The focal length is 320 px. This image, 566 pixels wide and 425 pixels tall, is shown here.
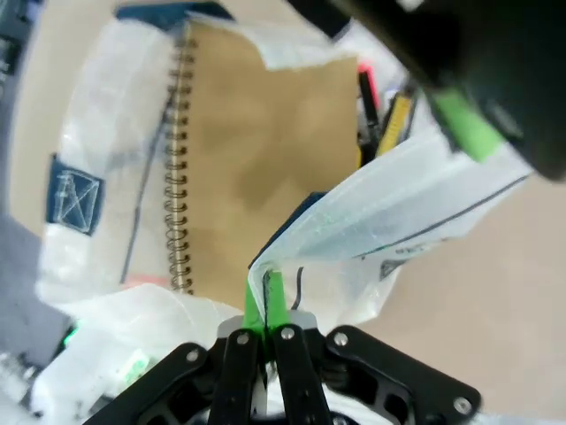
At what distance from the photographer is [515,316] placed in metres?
0.34

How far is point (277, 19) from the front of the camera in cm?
30.4

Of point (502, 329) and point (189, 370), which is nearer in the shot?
point (189, 370)

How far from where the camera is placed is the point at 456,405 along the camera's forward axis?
6.6cm

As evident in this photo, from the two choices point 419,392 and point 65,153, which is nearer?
point 419,392

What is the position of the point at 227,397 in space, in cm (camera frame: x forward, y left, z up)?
(7.6, 1.5, -4.8)

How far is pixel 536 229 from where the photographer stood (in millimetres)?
312

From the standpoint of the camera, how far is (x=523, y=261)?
1.064 ft

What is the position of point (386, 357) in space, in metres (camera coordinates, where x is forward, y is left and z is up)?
(0.090, -0.032, -0.043)

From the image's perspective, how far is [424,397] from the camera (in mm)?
71

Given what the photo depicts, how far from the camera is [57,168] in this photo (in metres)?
0.38

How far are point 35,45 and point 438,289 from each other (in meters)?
0.71

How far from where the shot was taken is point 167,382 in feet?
0.28

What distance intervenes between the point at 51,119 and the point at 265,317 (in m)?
0.48

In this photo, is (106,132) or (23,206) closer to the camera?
(106,132)

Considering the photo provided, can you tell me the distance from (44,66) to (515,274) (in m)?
0.75

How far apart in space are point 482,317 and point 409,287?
0.12 meters
